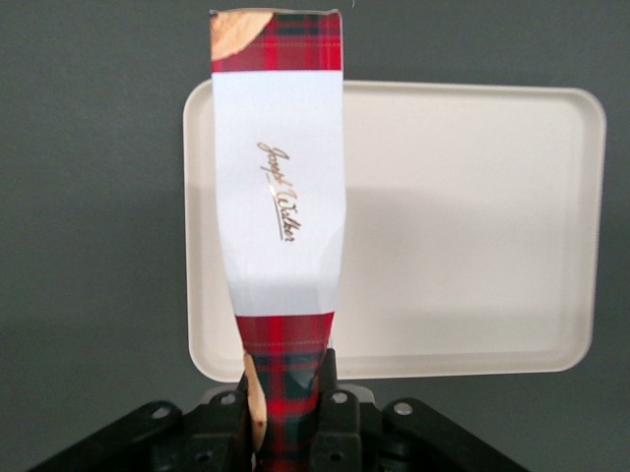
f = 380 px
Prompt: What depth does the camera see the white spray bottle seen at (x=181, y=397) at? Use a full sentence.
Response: I don't see the white spray bottle anywhere in the frame.

